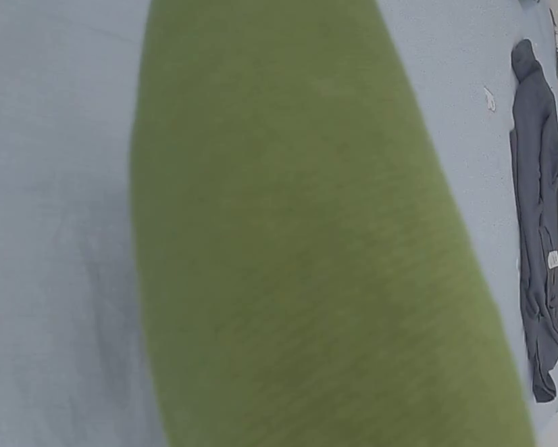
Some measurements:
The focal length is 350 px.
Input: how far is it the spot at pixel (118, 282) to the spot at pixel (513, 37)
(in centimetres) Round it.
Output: 71 centimetres
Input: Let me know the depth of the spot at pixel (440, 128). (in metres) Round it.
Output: 0.33 metres
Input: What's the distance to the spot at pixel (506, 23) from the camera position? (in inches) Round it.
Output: 20 inches
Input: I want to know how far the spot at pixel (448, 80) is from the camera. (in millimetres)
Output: 354 millimetres
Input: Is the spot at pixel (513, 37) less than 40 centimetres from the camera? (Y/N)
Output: N
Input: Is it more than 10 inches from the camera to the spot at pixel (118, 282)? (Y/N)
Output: N
